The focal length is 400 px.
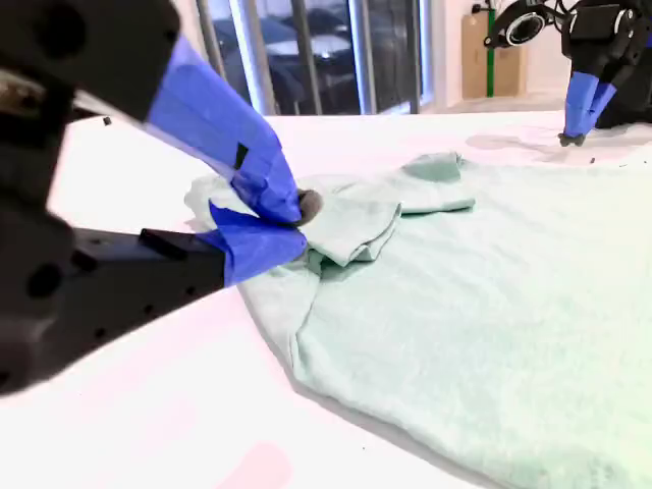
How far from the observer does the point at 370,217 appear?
188 millimetres

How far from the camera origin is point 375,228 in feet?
0.581

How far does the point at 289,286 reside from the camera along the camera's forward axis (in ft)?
0.496

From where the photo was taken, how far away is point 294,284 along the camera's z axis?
0.152 metres

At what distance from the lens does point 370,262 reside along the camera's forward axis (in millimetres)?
163

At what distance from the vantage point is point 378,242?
0.558ft
